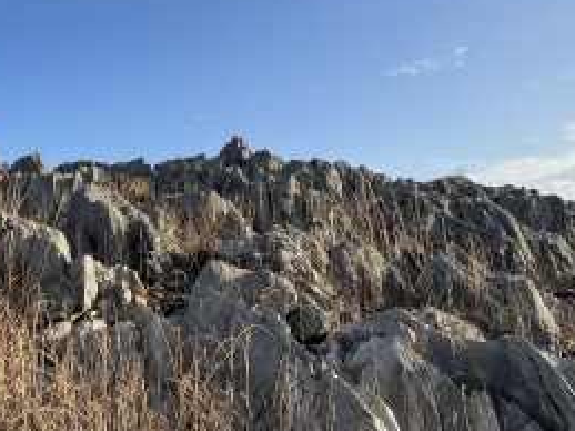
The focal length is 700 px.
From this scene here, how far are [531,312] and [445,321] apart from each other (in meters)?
2.39

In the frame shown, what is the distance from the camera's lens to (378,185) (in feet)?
65.0

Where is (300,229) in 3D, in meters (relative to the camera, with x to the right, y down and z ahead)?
(0.17, 0.21, 12.46)

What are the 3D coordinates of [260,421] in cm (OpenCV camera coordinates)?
(-23, 144, 530)

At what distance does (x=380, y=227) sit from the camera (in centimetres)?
1444

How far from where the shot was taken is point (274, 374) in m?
5.76

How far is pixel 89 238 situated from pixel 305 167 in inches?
445

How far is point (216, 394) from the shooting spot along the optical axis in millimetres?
5239

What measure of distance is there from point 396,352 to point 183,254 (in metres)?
4.69

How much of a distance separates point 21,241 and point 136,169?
14.2 meters

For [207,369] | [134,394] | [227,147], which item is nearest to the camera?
[134,394]

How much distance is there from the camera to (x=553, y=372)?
6.59 metres

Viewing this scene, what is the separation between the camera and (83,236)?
980 cm

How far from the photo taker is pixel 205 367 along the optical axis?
19.5 ft

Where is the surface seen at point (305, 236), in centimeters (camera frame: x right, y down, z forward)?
(22, 30, 1131)

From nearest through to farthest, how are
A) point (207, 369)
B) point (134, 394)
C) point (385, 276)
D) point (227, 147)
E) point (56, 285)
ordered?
point (134, 394), point (207, 369), point (56, 285), point (385, 276), point (227, 147)

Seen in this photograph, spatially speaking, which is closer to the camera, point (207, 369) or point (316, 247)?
point (207, 369)

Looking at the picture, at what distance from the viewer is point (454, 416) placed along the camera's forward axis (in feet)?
19.5

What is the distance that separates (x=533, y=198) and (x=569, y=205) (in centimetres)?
119

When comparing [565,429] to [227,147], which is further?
[227,147]

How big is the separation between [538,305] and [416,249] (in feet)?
10.4

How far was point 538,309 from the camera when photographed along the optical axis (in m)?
9.88

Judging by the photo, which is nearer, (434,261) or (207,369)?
(207,369)
